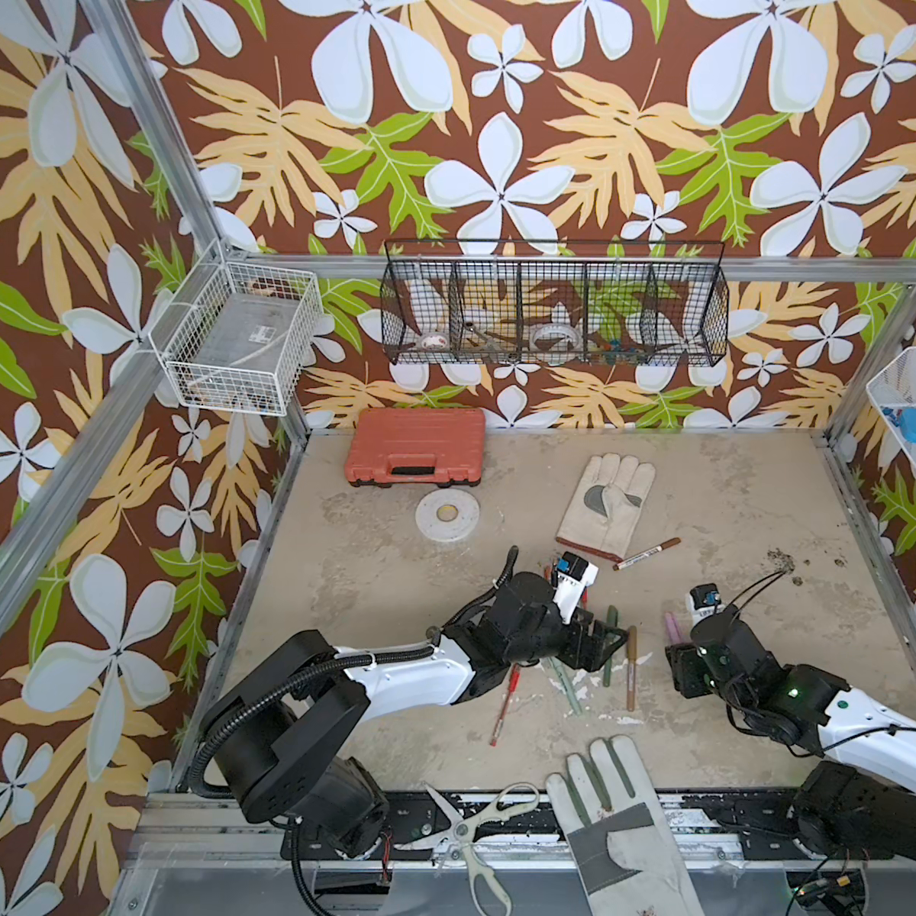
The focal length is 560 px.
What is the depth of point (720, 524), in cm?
108.0
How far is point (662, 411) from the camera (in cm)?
123.2
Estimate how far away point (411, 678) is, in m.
0.54
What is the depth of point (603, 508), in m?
1.08
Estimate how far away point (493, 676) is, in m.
0.66
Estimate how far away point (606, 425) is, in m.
1.25
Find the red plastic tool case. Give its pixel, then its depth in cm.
(391, 446), 116.0 cm
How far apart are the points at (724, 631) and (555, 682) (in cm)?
33.8
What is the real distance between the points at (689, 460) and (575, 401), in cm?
27.6
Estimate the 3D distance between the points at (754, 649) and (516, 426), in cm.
76.2
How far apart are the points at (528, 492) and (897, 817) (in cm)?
74.7
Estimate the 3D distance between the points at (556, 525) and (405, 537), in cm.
28.7
